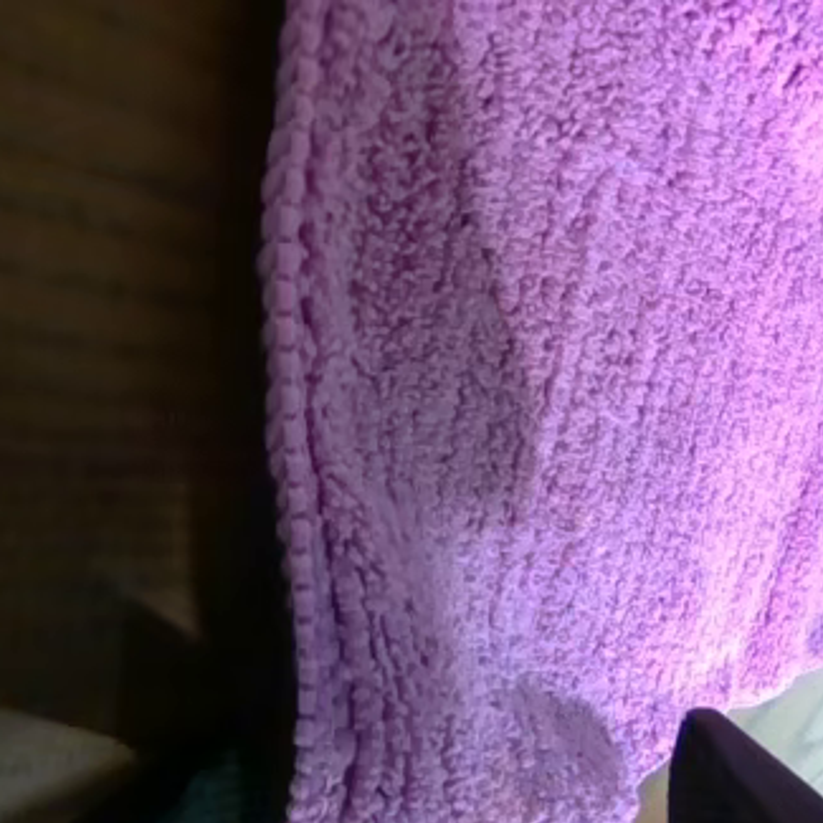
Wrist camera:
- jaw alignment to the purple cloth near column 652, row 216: 2.9 cm right and 5.1 cm up
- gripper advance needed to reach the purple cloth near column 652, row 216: 5.5 cm
